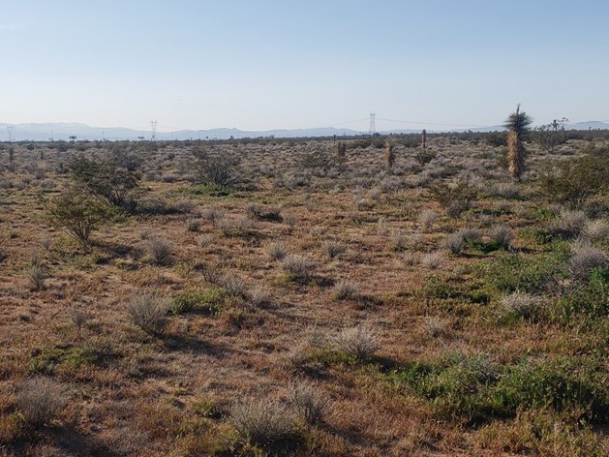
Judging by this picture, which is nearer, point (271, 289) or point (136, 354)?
point (136, 354)

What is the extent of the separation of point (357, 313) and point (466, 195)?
38.6ft

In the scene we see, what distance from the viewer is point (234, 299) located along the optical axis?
32.3ft

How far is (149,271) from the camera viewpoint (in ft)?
38.6

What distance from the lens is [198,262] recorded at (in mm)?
12663

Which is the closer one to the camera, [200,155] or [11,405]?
[11,405]

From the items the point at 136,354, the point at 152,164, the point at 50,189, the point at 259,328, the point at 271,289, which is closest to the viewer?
the point at 136,354

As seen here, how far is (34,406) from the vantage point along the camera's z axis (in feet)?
17.3

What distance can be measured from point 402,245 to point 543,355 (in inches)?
291

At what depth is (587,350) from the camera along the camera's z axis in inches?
313

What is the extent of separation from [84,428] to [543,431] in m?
5.09

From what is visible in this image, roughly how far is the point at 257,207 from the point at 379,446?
615 inches

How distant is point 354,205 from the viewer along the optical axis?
2170 cm

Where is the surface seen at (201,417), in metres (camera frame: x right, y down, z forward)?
(-1.24, 2.28, 5.78)

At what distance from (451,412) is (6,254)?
1223 centimetres

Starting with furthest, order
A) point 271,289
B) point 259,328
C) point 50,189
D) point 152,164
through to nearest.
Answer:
point 152,164 → point 50,189 → point 271,289 → point 259,328

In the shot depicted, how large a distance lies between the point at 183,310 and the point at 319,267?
4.44 meters

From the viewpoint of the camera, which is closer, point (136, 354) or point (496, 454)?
point (496, 454)

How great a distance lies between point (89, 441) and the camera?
203 inches

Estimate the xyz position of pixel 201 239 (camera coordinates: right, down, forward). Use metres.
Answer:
(-3.23, 0.35, 15.05)

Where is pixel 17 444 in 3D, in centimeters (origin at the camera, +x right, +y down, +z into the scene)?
(-314, 238, 498)

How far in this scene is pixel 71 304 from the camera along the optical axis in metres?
9.36

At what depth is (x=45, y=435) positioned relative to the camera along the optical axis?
5.17 m
